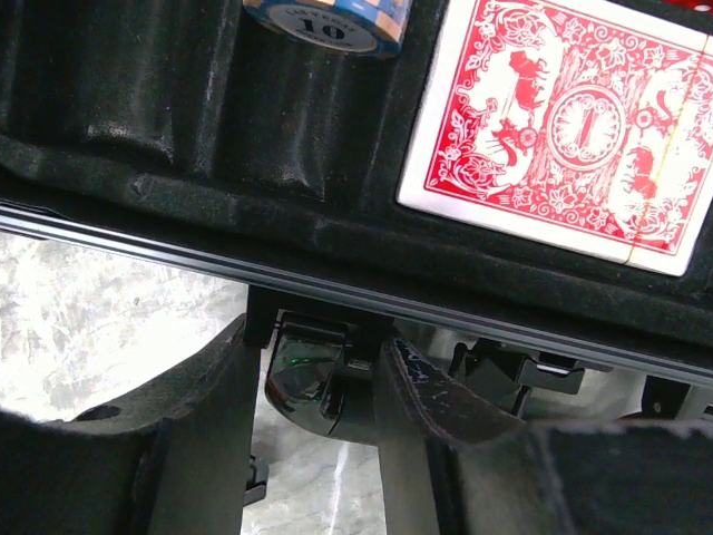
When you look at this photo, can you tell me which of the two, the red deck @ (582, 127) or the surface at (64, 236), is positioned farther away from the camera that took it? Answer in a sentence.
Answer:
Of the red deck @ (582, 127) and the surface at (64, 236), the one with the larger depth is the red deck @ (582, 127).
Find the distance between the red deck @ (582, 127) and the shiny black handle @ (314, 390). Answer in a sentence.
Answer:
A straight line from the red deck @ (582, 127) to the shiny black handle @ (314, 390) would be 0.104 m long.
What distance separates the shiny black handle @ (314, 390) from the camera? Answer in a sentence.
Answer:
The shiny black handle @ (314, 390) sits 0.137 m from the camera.
How far is it from the surface at (57, 210) over to the surface at (616, 289)? Answer in a sentence.
Answer:
The segment joining the surface at (57, 210) and the surface at (616, 289) has a length of 0.153 m.
Not the pixel distance, the real one: how far is the surface at (553, 184) from the surface at (712, 123)? Answer in a sentence.
Answer:
Between the surface at (553, 184) and the surface at (712, 123), the distance is 0.050 m.
